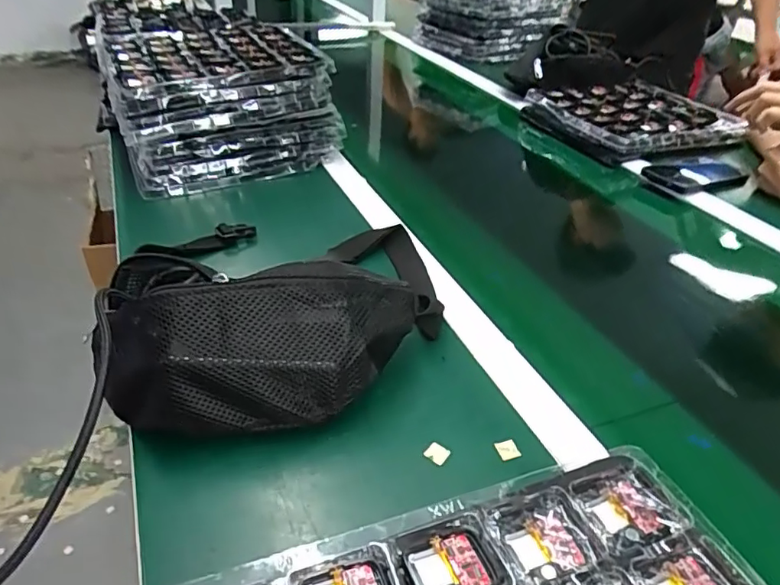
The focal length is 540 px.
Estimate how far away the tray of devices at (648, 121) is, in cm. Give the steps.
Edge pixels: (521, 110), (747, 128)
True size ≈ 41.0 cm
Apparent size = √((747 - 521)² + (128 - 110)²) = 227 px
Depth = focal length · true size / apparent size = 540 · 41.0 / 227 = 97.5 cm
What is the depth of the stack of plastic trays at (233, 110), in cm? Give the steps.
Edge pixels: (105, 97), (332, 99)
True size ≈ 35.4 cm
Apparent size = √((332 - 105)² + (99 - 97)²) = 227 px
Depth = focal length · true size / apparent size = 540 · 35.4 / 227 = 84.2 cm
